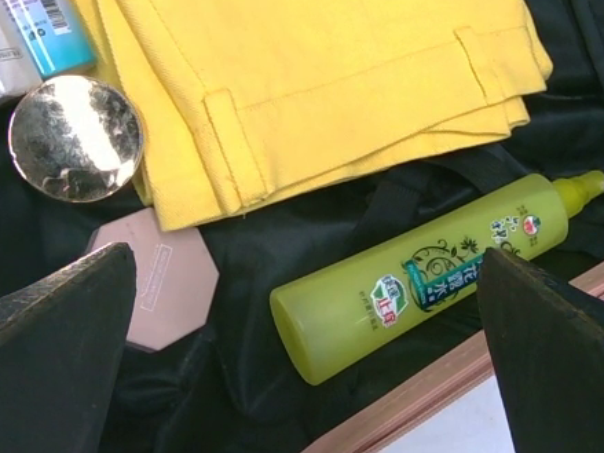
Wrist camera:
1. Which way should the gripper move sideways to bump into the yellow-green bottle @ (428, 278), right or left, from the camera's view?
Right
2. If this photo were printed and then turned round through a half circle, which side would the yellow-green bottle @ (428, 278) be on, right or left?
Left
